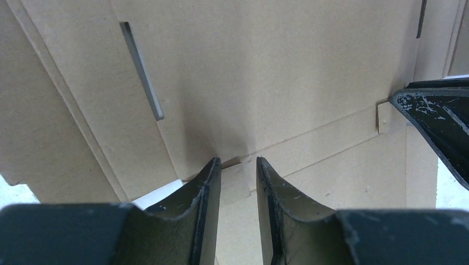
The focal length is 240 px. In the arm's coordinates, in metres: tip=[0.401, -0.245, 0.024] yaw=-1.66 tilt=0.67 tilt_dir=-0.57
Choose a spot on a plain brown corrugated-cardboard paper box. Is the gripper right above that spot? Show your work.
Plain brown corrugated-cardboard paper box: pixel (276, 73)
Where the gripper would land: (235, 159)
Offset right in the picture ≈ 0.025 m
Offset up in the picture ≈ 0.053 m
Picture right, in the arm's axes = (cos(yaw), sin(yaw)) = (cos(-1.66), sin(-1.66)) = (-0.089, -0.996)
Picture up, in the arm's axes = (-sin(yaw), cos(yaw)) = (0.996, -0.089)
Move = offset right × picture right + offset up × picture up = 0.025 × (-0.089, -0.996) + 0.053 × (0.996, -0.089) = (0.051, -0.030) m
New position = tip + move = (0.401, -0.245) + (0.051, -0.030) = (0.452, -0.275) m
Length of the move = √(0.051² + (-0.030)²) = 0.059 m
Lined up (within 0.02 m)? 0.059 ≥ 0.02, so no
